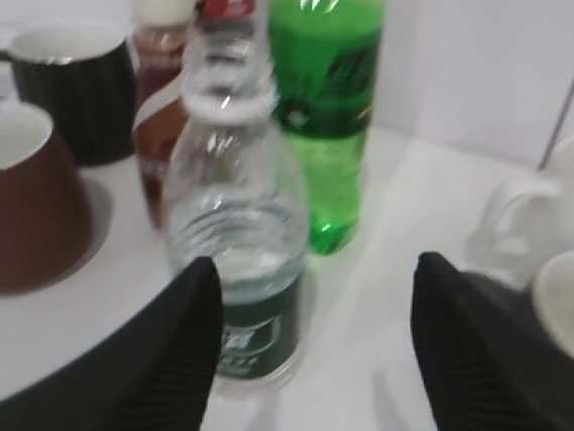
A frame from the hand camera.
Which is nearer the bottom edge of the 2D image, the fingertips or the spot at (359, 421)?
the spot at (359, 421)
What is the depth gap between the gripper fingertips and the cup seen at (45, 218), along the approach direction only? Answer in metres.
0.143 metres
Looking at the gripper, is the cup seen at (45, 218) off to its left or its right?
left
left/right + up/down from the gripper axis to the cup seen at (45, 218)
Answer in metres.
left by 0.145 metres, then down by 0.052 metres
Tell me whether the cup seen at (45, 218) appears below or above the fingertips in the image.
above
